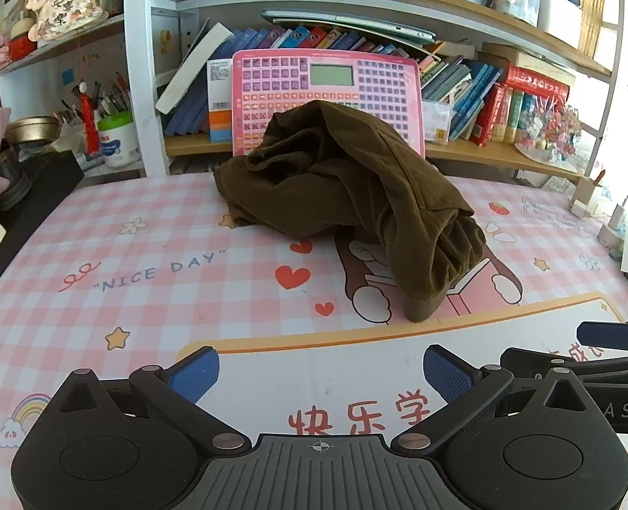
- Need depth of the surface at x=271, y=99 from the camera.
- Approximately 445 mm.
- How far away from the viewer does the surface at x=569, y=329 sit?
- Approximately 256 mm.
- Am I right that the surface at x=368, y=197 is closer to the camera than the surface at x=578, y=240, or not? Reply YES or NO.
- YES.
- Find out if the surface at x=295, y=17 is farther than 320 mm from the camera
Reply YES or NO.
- YES.
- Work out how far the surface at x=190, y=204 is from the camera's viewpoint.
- Approximately 417 mm.
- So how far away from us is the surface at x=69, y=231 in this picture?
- Approximately 366 mm.
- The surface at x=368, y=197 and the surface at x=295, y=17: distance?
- Approximately 364 mm.
